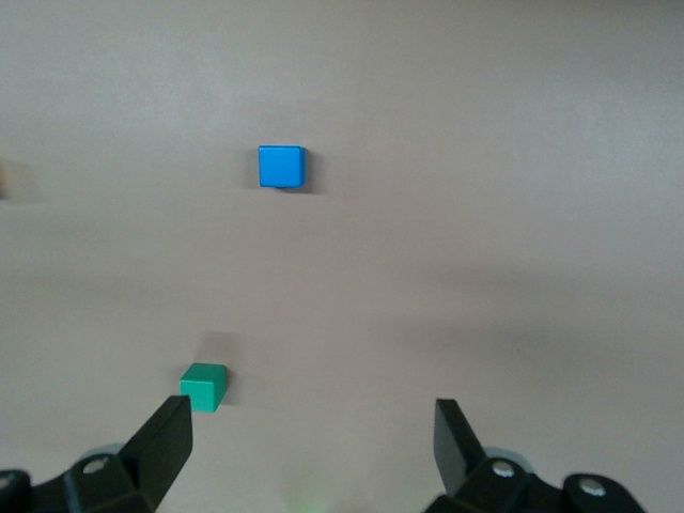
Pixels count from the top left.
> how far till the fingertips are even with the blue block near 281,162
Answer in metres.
~0.355 metres
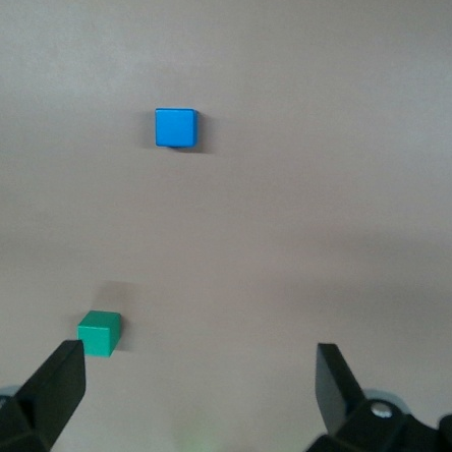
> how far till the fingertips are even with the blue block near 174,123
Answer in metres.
~0.372 metres
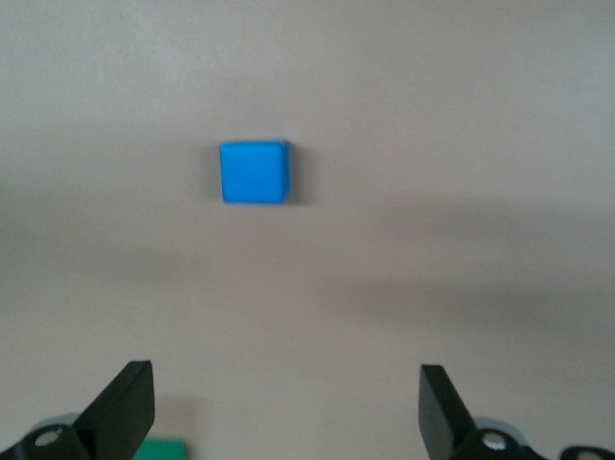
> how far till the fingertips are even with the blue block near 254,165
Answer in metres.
~0.216 metres
